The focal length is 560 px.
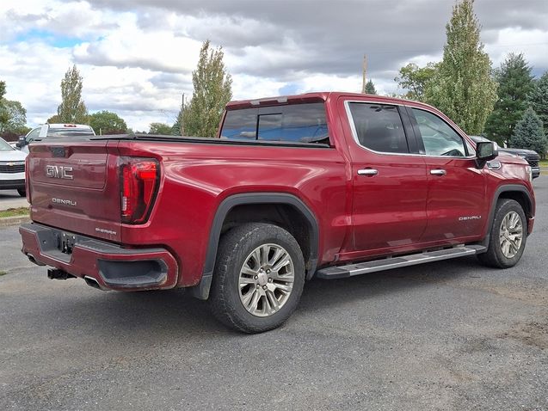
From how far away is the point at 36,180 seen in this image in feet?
15.0

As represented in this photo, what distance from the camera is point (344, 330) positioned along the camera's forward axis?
4.31m

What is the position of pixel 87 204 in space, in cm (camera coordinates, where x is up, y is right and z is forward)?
(1, -130, 392)

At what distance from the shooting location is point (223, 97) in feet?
76.1

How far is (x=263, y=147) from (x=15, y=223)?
6.92 metres

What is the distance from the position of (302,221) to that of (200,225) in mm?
1018

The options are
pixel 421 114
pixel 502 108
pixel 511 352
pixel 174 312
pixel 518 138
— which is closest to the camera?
pixel 511 352

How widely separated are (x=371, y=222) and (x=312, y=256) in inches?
26.4

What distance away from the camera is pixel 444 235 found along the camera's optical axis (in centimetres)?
567

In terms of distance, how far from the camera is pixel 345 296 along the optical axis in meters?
5.33

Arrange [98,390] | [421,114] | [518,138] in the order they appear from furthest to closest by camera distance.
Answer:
1. [518,138]
2. [421,114]
3. [98,390]

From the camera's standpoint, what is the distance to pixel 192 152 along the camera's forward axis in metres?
3.77

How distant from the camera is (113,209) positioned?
3.68 m

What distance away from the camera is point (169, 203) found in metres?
3.64

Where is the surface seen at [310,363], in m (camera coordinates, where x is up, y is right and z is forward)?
(-1.02, 0.23, 3.65)

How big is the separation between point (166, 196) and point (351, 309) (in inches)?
82.0

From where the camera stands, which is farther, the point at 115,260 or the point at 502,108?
the point at 502,108

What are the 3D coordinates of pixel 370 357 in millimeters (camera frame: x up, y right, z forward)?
(-1013, 643, 3757)

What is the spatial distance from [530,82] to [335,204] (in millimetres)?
51124

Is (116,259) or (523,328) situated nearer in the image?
(116,259)

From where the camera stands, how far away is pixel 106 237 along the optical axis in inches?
149

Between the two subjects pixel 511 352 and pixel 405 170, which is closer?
pixel 511 352

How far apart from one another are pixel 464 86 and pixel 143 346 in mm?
20712
